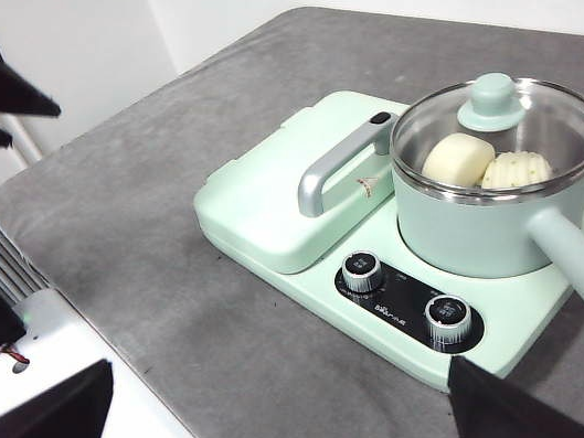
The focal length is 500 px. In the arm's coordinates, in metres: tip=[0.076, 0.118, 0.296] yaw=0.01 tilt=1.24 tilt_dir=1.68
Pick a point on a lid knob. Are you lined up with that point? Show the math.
Lid knob: pixel (494, 107)
Where the gripper would land if lowered vertically: below the image
Error right in the image: about 0.136 m
Error up in the image: about 0.274 m
Image right, in the arm's axes = (cos(yaw), sin(yaw)) = (cos(0.01), sin(0.01)) = (1.000, 0.010)
Image up, in the arm's axes = (-sin(yaw), cos(yaw)) = (-0.010, 1.000)
Move = error right * image right + error up * image up = 0.136 * (1.000, 0.010) + 0.274 * (-0.010, 1.000) = (0.133, 0.275) m
Target = tip + move = (0.076, 0.118) + (0.133, 0.275) = (0.209, 0.393) m
Length of the move = sqrt(0.133^2 + 0.275^2) = 0.305 m
Lined up (within 0.02 m)? 0.305 >= 0.02, so no
